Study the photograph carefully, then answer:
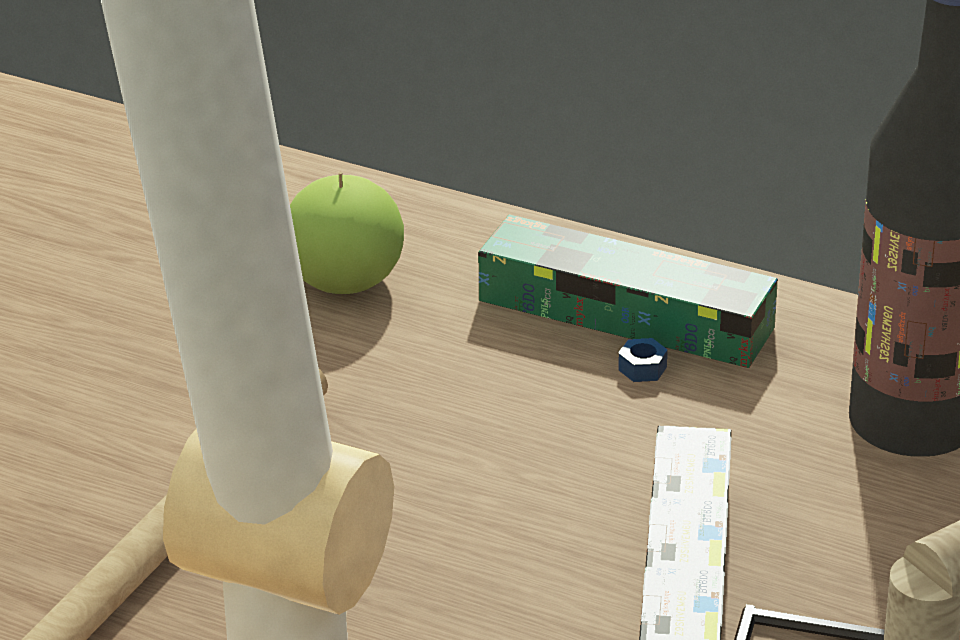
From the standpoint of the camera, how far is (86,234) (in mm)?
1869

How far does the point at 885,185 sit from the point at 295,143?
7.240 ft

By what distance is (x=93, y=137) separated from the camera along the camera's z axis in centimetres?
196.8

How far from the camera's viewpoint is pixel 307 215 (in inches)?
69.79

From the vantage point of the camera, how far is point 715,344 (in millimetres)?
1741

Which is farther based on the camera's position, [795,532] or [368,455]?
[795,532]

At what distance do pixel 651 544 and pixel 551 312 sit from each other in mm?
274

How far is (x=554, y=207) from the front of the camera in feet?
11.82

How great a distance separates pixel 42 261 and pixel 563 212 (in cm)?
179.5

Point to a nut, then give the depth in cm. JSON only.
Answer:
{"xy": [642, 360], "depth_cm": 172.6}

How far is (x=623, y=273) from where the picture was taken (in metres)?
1.76

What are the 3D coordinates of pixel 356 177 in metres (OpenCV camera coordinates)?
(-0.077, -0.089, 1.797)

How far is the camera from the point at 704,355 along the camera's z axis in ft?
5.74

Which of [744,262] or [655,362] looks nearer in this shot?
[655,362]

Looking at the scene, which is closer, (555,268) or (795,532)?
(795,532)

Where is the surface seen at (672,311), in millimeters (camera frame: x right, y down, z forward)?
(116, -5, 1742)

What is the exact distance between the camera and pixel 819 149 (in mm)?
3711

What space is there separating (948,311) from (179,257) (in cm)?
57.0
